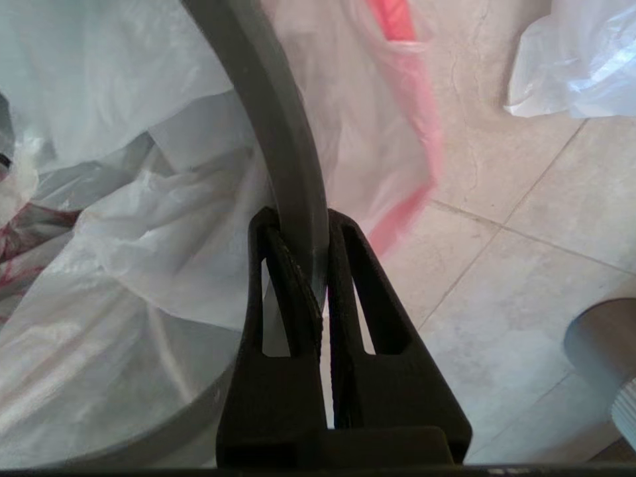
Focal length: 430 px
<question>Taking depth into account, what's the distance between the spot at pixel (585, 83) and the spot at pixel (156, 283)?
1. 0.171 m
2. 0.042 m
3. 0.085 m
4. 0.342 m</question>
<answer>4.</answer>
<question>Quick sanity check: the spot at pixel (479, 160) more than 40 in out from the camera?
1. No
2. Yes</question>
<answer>1.</answer>
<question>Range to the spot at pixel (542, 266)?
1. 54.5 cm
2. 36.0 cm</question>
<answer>1.</answer>
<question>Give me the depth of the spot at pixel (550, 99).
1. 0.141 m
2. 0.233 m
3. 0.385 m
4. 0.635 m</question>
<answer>3.</answer>
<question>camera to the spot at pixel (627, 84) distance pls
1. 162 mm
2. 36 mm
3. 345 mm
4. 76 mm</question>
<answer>3.</answer>
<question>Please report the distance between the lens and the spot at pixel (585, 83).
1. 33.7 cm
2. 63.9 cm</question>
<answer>1.</answer>
